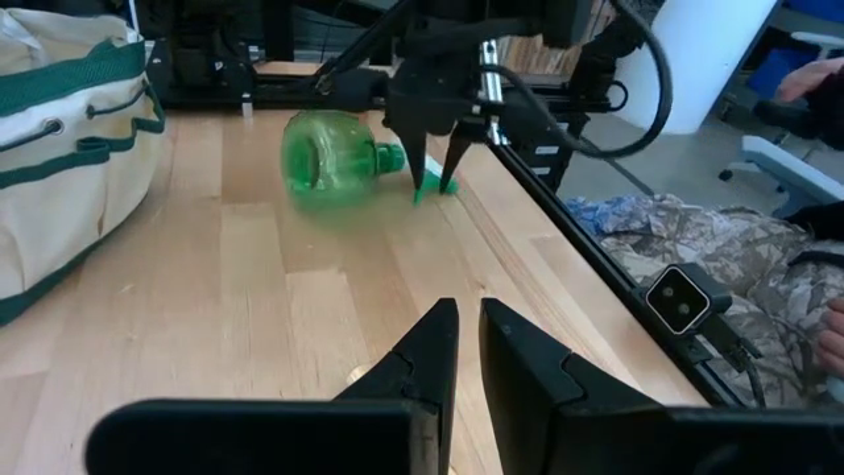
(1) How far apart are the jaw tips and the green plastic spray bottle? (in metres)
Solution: Close to 0.295 meters.
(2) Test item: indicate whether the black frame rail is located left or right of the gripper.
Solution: Right!
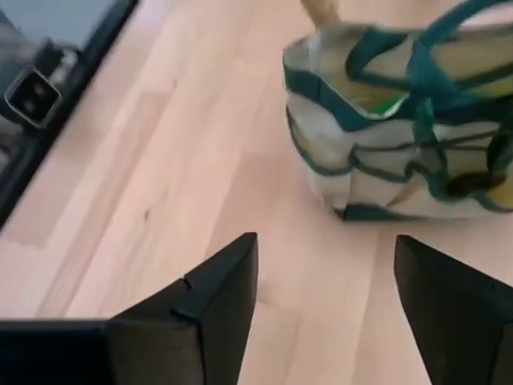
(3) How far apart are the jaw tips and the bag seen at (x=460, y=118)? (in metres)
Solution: Close to 0.121 meters.
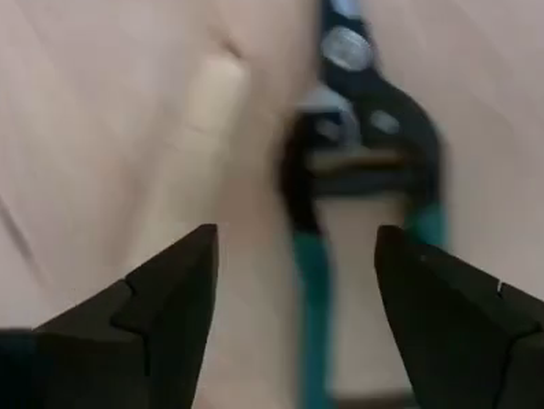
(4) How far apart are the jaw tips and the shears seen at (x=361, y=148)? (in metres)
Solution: Close to 0.036 meters.
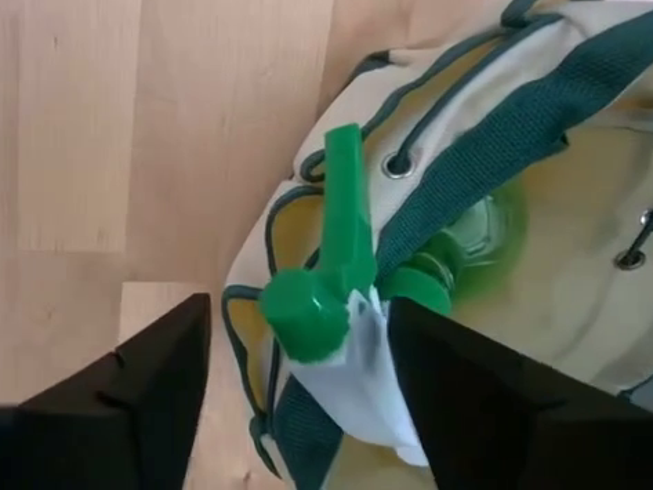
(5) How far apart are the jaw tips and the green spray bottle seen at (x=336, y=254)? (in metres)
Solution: Close to 0.019 meters.
